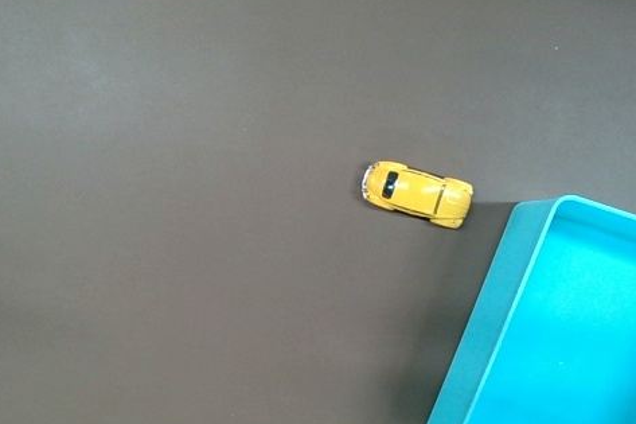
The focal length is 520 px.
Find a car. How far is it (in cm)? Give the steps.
Pixel: (416, 194)
Endpoints: (364, 178), (468, 208)
Apparent size = √((468 − 364)² + (208 − 178)²) = 108 px
True size ≈ 10.7 cm
Depth = focal length × true size ÷ apparent size = 520 × 10.7 ÷ 108 = 51.5 cm
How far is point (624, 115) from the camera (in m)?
0.515
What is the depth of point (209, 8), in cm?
51.2
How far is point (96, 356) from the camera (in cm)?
58.0
